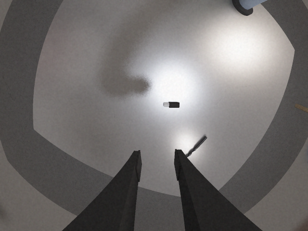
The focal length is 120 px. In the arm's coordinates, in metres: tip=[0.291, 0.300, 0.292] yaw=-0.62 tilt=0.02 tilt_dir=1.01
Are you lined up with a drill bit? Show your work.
Drill bit: at (197, 146)
Where the gripper would land: (156, 98)
Offset right in the image: about 0.139 m
Offset up in the image: about -0.167 m
Image right, in the arm's axes = (cos(yaw), sin(yaw)) = (cos(-0.62), sin(-0.62)) = (0.814, -0.581)
Image up, in the arm's axes = (-sin(yaw), cos(yaw)) = (0.581, 0.814)
Move = offset right * image right + offset up * image up = 0.139 * (0.814, -0.581) + (-0.167) * (0.581, 0.814) = (0.016, -0.217) m
Goal = tip + move = (0.291, 0.300) + (0.016, -0.217) = (0.307, 0.083) m
Length of the move = sqrt(0.016^2 + (-0.217)^2) = 0.218 m
Lined up (within 0.02 m)? 0.218 >= 0.02, so no
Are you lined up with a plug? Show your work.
Plug: at (172, 104)
Where the gripper would land: (156, 98)
Offset right in the image: about 0.044 m
Offset up in the image: about -0.017 m
Image right, in the arm's axes = (cos(yaw), sin(yaw)) = (cos(-0.62), sin(-0.62)) = (0.814, -0.581)
Image up, in the arm's axes = (-sin(yaw), cos(yaw)) = (0.581, 0.814)
Move = offset right * image right + offset up * image up = 0.044 * (0.814, -0.581) + (-0.017) * (0.581, 0.814) = (0.026, -0.039) m
Goal = tip + move = (0.291, 0.300) + (0.026, -0.039) = (0.317, 0.261) m
Length of the move = sqrt(0.026^2 + (-0.039)^2) = 0.047 m
Lined up (within 0.02 m)? 0.047 >= 0.02, so no
